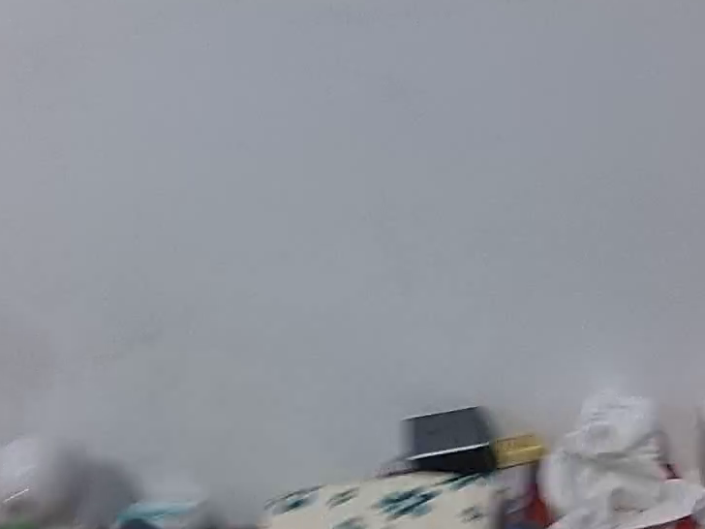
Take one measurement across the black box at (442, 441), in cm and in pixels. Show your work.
Actual size ≈ 6.2 cm
Edges: (403, 441), (495, 441)
Size in the image = 495 - 403 = 92 px
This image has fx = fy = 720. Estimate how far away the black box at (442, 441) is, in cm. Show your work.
Depth = focal length * actual size / size in the image = 720 * 6.2 / 92 = 48.5 cm
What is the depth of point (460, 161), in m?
0.431
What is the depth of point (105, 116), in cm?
48.7
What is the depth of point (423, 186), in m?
0.444
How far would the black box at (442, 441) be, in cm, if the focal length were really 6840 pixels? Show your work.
Depth = focal length * actual size / size in the image = 6840 * 6.2 / 92 = 461.0 cm
